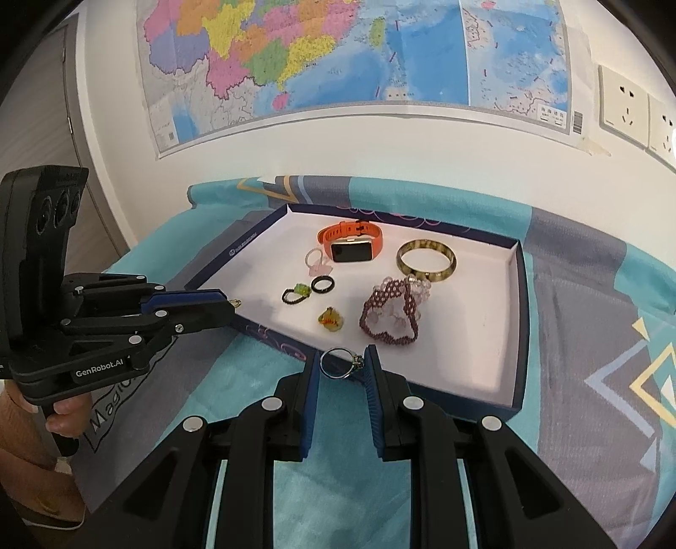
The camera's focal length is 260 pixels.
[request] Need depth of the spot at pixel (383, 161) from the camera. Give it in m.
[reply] 0.324 meters.
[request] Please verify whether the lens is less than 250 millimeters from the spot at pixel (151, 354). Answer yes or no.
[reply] yes
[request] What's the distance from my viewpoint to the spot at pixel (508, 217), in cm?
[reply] Roughly 26.7 centimeters.
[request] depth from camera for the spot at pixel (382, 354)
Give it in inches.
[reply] Maybe 7.3 inches.
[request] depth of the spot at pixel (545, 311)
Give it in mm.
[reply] Somewhere near 186 millimeters.
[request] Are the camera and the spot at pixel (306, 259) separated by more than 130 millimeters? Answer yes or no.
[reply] yes
